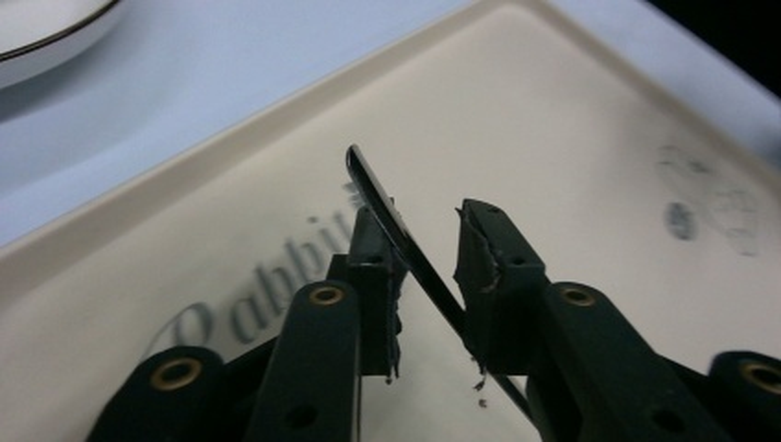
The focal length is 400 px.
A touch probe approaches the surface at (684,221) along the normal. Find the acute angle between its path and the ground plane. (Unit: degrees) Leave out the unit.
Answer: 89
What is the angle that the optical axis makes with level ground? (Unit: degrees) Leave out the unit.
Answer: 52
